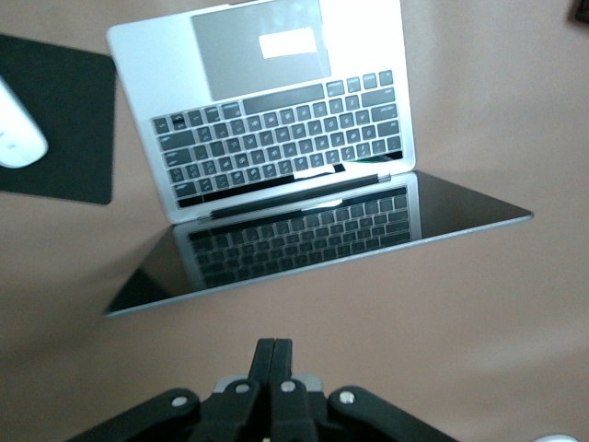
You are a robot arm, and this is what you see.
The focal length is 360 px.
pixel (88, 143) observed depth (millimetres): 387
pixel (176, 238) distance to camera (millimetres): 370
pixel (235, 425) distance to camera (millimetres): 91
